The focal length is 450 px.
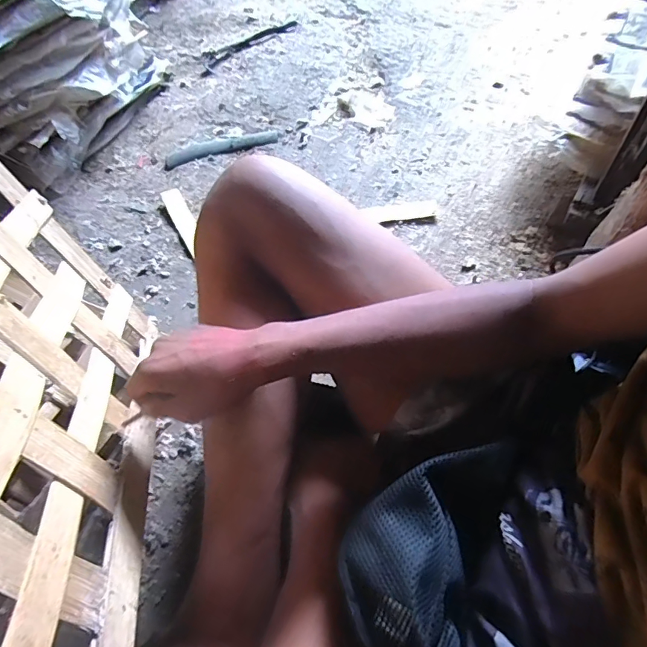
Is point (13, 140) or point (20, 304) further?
point (13, 140)

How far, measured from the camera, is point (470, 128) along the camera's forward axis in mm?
763

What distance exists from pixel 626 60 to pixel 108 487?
739mm

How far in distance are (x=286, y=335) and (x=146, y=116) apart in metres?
0.701

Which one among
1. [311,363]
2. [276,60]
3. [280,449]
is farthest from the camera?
[276,60]

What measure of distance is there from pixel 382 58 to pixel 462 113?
0.698ft

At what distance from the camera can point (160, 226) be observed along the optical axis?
2.309ft

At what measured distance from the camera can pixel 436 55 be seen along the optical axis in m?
0.849

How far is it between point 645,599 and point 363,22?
3.390 ft

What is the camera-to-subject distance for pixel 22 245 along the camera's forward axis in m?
0.414

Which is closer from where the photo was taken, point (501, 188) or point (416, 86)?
point (501, 188)

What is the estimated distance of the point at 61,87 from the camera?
0.673m

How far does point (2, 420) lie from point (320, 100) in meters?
0.729

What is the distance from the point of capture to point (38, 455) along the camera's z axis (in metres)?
0.314

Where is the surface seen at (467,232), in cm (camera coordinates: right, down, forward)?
(21.3, -13.6, 66.2)

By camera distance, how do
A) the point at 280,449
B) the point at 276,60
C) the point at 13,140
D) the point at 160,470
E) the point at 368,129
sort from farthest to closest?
1. the point at 276,60
2. the point at 368,129
3. the point at 13,140
4. the point at 160,470
5. the point at 280,449

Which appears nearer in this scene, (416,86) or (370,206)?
(370,206)

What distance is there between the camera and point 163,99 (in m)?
0.863

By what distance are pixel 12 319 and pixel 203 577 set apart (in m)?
0.263

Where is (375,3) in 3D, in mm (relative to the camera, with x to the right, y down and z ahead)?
(111, -681, 949)

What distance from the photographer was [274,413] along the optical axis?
40.8cm

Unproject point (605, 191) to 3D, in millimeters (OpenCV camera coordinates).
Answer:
(356, -167, 564)

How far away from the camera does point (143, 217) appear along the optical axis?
0.714 m
